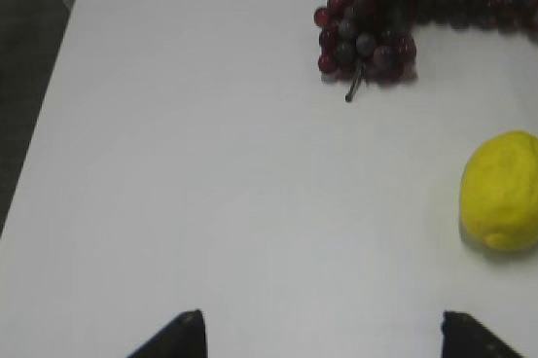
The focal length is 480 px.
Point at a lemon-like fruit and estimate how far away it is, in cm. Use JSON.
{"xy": [509, 185], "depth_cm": 29.8}
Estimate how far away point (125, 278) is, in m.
0.358
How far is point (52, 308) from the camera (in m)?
0.351
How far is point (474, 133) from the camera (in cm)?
39.1
